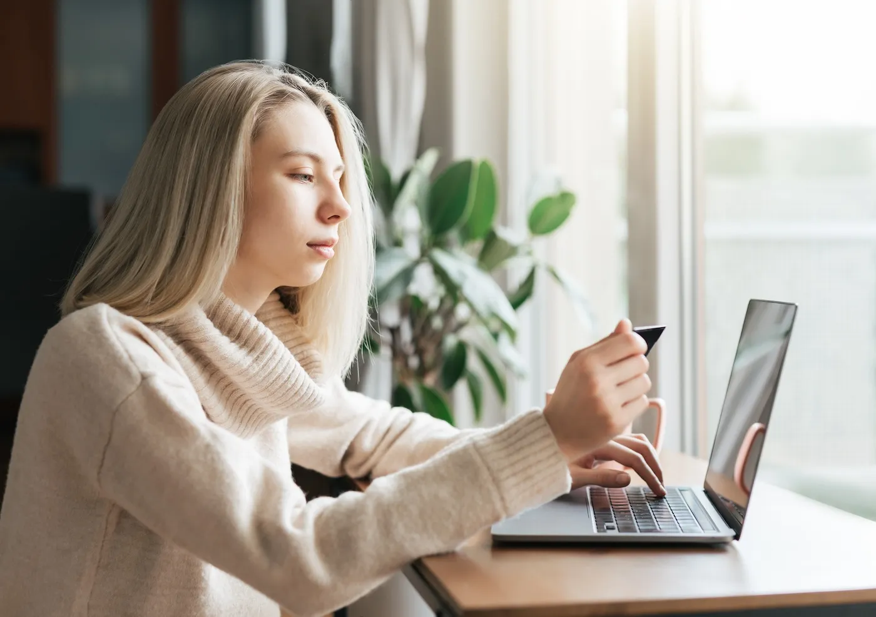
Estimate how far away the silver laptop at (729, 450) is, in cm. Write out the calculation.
Edge pixels: (518, 542), (792, 303)
Actual span ≈ 38.2 cm
Apparent span = √((792 - 518)² + (542 - 303)²) = 364 px
Focal length ≈ 890 px
Distance = focal length · actual span / apparent span = 890 · 38.2 / 364 = 93.4 cm
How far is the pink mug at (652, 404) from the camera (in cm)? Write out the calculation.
Edge pixels: (545, 391), (663, 443)
Actual span ≈ 17.4 cm
Apparent span = √((663 - 545)² + (443 - 391)²) = 129 px
Distance = focal length · actual span / apparent span = 890 · 17.4 / 129 = 120.0 cm
